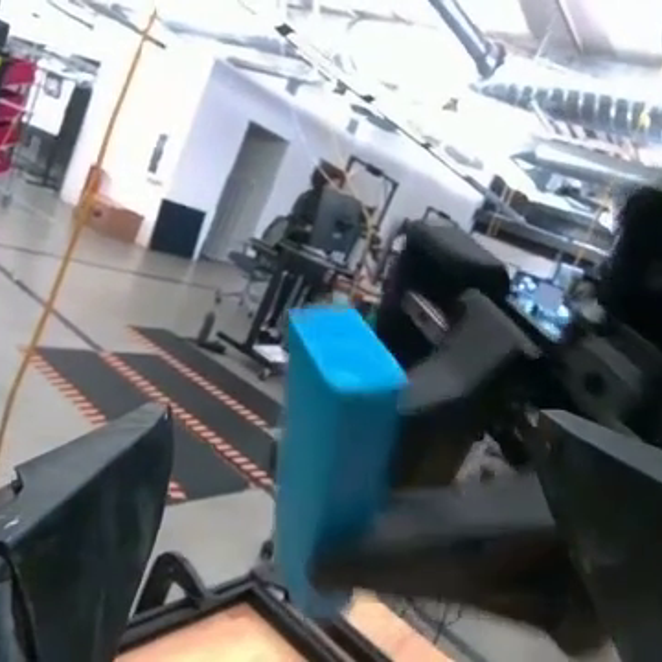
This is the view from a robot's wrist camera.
the blue block near x=346, y=376 vertical offset from gripper line, end-effector frame: 1.4 centimeters up
